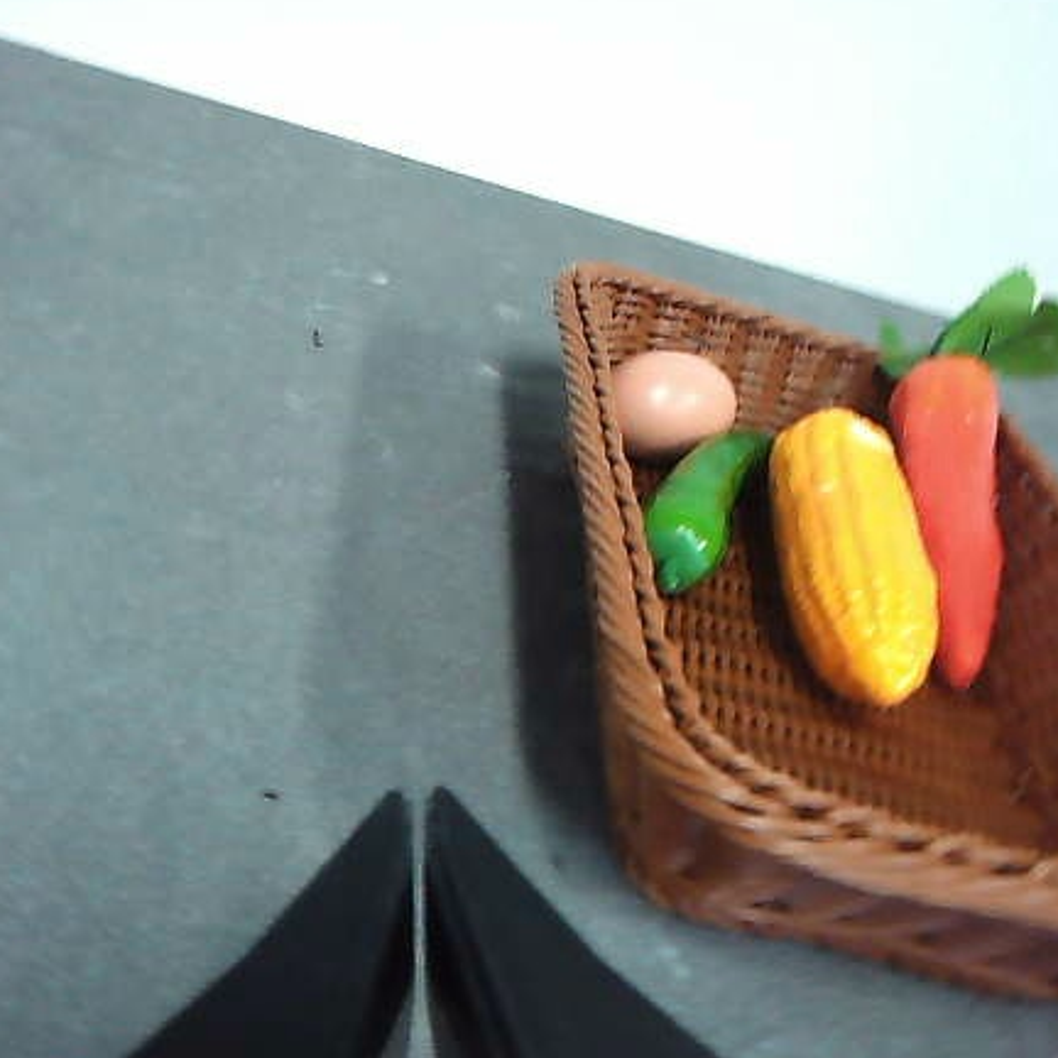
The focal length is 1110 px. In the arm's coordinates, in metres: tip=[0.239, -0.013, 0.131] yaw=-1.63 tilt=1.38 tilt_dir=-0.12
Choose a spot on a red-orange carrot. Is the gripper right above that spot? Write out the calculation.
Red-orange carrot: pixel (951, 515)
Where the gripper would land: below the picture
Offset right in the picture ≈ 0.213 m
Offset up in the picture ≈ 0.260 m
Picture right, in the arm's axes = (cos(yaw), sin(yaw)) = (cos(-1.63), sin(-1.63)) = (-0.059, -0.998)
Picture up, in the arm's axes = (-sin(yaw), cos(yaw)) = (0.998, -0.059)
Move = offset right · picture right + offset up · picture up = 0.213 · (-0.059, -0.998) + 0.260 · (0.998, -0.059) = (0.247, -0.228) m
Goal = tip + move = (0.239, -0.013) + (0.247, -0.228) = (0.486, -0.241) m
Length of the move = √(0.247² + (-0.228)²) = 0.336 m
Lined up (within 0.02 m)? 0.336 ≥ 0.02, so no
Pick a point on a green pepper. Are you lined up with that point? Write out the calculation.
Green pepper: pixel (694, 510)
Where the gripper would land: below the picture
Offset right in the picture ≈ 0.110 m
Offset up in the picture ≈ 0.225 m
Picture right, in the arm's axes = (cos(yaw), sin(yaw)) = (cos(-1.63), sin(-1.63)) = (-0.059, -0.998)
Picture up, in the arm's axes = (-sin(yaw), cos(yaw)) = (0.998, -0.059)
Move = offset right · picture right + offset up · picture up = 0.110 · (-0.059, -0.998) + 0.225 · (0.998, -0.059) = (0.218, -0.123) m
Goal = tip + move = (0.239, -0.013) + (0.218, -0.123) = (0.457, -0.136) m
Length of the move = √(0.218² + (-0.123)²) = 0.250 m
Lined up (within 0.02 m)? 0.250 ≥ 0.02, so no
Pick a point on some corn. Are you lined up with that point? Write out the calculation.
Corn: pixel (853, 552)
Where the gripper would land: below the picture
Offset right in the picture ≈ 0.155 m
Offset up in the picture ≈ 0.207 m
Picture right, in the arm's axes = (cos(yaw), sin(yaw)) = (cos(-1.63), sin(-1.63)) = (-0.059, -0.998)
Picture up, in the arm's axes = (-sin(yaw), cos(yaw)) = (0.998, -0.059)
Move = offset right · picture right + offset up · picture up = 0.155 · (-0.059, -0.998) + 0.207 · (0.998, -0.059) = (0.197, -0.167) m
Goal = tip + move = (0.239, -0.013) + (0.197, -0.167) = (0.436, -0.180) m
Length of the move = √(0.197² + (-0.167)²) = 0.258 m
Lined up (within 0.02 m)? 0.258 ≥ 0.02, so no
